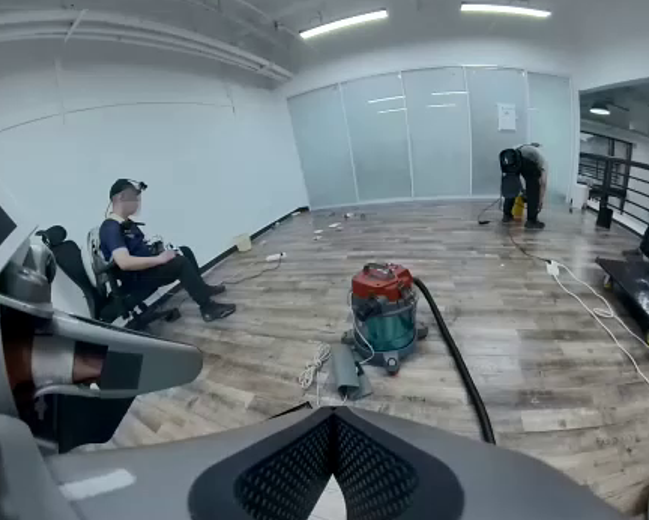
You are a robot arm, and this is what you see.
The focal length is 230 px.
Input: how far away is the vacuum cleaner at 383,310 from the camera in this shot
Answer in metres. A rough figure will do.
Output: The vacuum cleaner at 383,310 lies at roughly 0.9 m from the camera.
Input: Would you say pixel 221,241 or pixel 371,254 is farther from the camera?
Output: Between pixel 221,241 and pixel 371,254, the one lying at greater depth is pixel 221,241.
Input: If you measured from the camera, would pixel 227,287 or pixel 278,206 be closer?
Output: For pixel 227,287 versus pixel 278,206, closer to the camera is pixel 227,287.
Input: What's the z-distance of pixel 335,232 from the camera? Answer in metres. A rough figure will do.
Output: Looking through the camera, pixel 335,232 is about 3.2 m away.
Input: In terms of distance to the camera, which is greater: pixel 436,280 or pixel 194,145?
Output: Of pixel 436,280 and pixel 194,145, the camera is farther from pixel 194,145.
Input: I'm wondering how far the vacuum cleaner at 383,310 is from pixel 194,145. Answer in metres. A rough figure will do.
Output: The direct distance between pixel 194,145 and the vacuum cleaner at 383,310 works out to 3.3 m.
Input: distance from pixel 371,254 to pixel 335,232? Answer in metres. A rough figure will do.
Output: The real-world distance between pixel 371,254 and pixel 335,232 is approximately 1.1 m.
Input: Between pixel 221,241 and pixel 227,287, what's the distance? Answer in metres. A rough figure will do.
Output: Measured point to point, pixel 221,241 and pixel 227,287 are 1.2 m apart.
